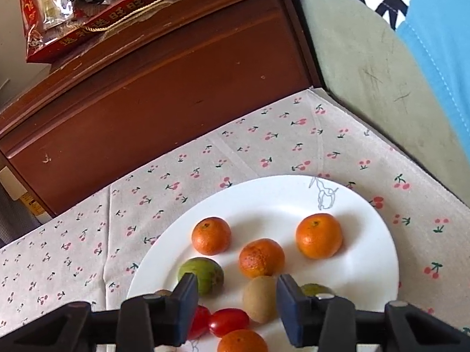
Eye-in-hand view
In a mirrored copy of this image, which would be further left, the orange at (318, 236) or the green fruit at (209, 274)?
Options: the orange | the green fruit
the orange

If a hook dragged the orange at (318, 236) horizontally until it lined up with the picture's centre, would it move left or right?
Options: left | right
left

